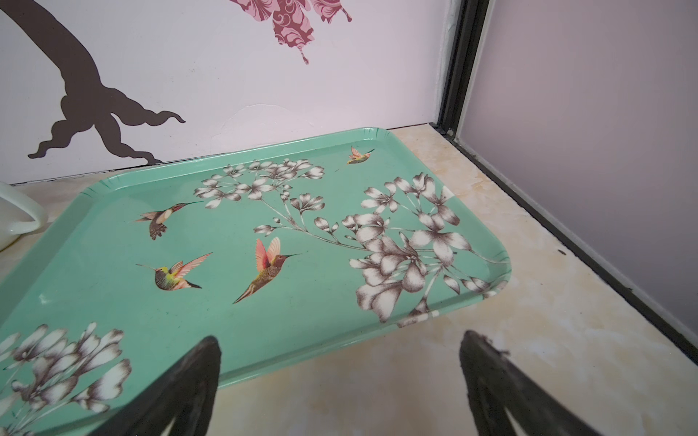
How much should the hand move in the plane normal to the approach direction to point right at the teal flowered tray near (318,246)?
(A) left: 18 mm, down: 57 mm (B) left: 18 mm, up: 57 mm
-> A
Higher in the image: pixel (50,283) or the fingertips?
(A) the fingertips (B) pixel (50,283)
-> B
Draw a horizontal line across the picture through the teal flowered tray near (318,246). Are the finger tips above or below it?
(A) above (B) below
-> B
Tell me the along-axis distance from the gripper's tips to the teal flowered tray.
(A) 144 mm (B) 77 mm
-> A
